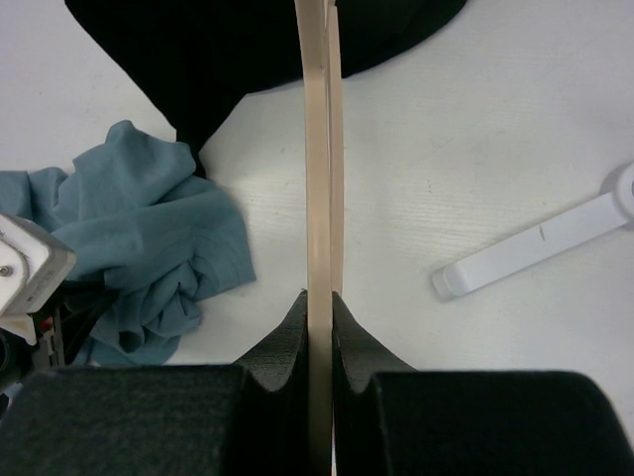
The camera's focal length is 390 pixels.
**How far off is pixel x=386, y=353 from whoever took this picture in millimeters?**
89 millimeters

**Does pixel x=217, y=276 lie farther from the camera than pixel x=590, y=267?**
yes

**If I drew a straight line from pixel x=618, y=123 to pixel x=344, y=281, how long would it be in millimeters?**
283 millimeters

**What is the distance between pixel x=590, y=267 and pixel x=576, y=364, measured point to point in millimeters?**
84 millimeters

